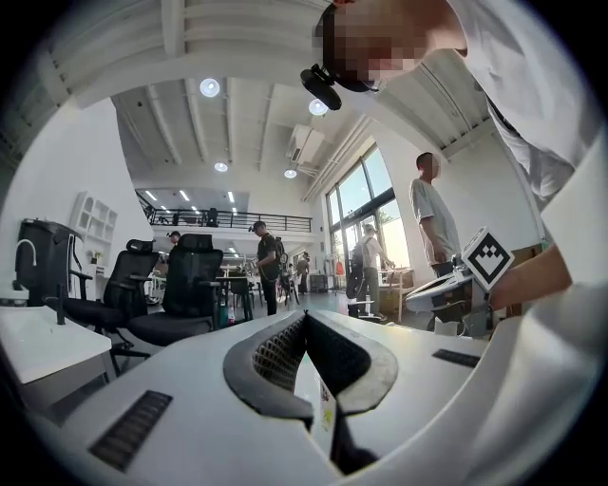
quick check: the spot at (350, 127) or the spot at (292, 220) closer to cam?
spot at (350, 127)
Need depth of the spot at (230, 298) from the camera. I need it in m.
3.14
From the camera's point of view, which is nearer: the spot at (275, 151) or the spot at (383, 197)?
spot at (383, 197)
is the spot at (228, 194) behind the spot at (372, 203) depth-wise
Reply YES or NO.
YES.
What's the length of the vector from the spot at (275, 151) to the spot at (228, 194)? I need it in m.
3.01
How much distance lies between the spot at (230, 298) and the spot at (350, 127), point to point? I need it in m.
6.47
